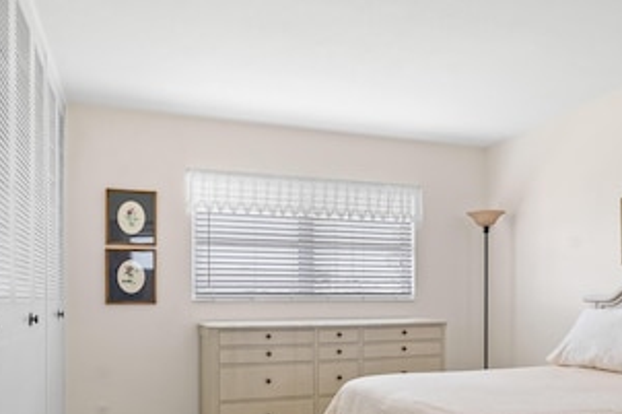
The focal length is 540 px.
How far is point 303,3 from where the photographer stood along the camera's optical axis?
267 cm

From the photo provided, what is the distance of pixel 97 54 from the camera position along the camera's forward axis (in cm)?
318

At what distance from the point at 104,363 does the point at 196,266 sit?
945 mm

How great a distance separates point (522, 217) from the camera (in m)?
4.41

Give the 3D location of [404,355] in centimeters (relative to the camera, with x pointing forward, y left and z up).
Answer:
(385, -70, -112)

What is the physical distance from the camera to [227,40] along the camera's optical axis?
9.86 feet

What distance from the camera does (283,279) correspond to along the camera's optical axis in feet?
13.8

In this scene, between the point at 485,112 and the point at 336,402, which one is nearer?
the point at 336,402

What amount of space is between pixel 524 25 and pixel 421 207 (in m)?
1.98

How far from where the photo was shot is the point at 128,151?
3.96 meters

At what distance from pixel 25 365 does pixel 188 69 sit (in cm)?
190

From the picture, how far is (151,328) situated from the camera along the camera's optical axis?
3790 mm

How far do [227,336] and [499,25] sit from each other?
2381mm

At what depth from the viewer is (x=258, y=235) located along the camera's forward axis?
13.8ft

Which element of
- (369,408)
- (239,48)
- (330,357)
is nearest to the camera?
(369,408)

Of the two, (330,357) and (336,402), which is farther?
(330,357)

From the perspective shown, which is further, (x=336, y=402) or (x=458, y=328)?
(x=458, y=328)

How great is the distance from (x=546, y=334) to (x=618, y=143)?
4.74ft

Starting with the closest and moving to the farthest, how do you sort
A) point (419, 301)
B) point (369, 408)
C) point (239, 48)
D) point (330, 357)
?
point (369, 408)
point (239, 48)
point (330, 357)
point (419, 301)

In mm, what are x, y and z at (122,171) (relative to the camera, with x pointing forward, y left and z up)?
(3916, 1338, 212)

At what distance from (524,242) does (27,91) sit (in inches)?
141

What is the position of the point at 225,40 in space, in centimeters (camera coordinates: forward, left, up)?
(301, 45, 84)

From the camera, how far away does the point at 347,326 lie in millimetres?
3728
